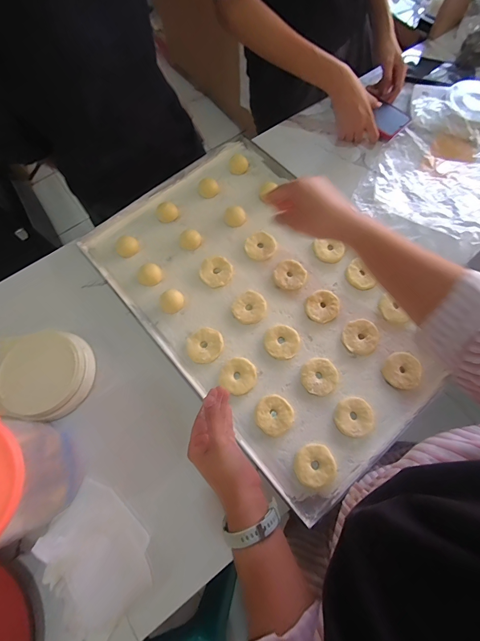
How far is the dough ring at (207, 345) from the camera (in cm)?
50.6
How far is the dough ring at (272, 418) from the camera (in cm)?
47.2
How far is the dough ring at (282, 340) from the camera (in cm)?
50.7
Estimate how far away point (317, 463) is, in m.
0.444
